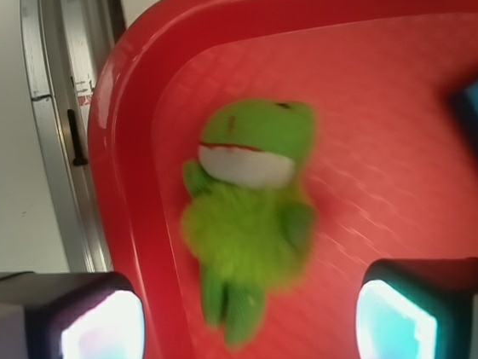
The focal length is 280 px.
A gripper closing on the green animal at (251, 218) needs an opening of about 4.1 centimeters.
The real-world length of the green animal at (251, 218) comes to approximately 7.6 centimeters.
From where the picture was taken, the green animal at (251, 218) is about 8.2 centimeters away.
